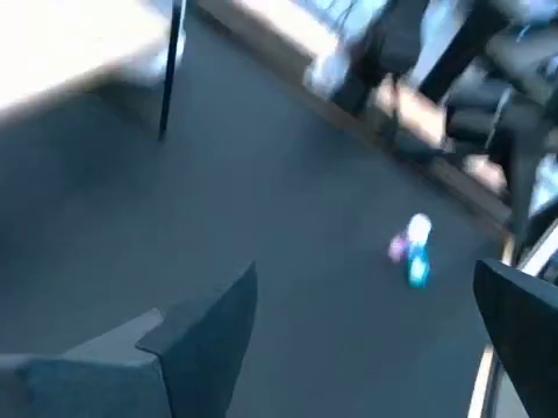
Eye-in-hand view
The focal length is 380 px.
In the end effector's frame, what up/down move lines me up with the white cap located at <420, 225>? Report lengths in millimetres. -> down by 123
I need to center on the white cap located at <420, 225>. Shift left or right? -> right
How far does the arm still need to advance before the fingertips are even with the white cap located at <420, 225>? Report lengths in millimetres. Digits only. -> 348
